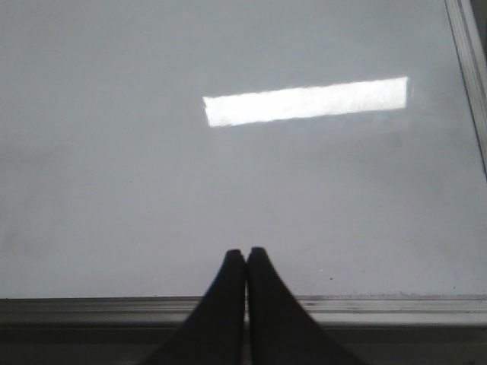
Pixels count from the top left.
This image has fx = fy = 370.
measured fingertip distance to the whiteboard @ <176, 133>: 21.4 centimeters
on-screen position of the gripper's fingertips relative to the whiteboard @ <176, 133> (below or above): below
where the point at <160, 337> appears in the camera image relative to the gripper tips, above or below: below
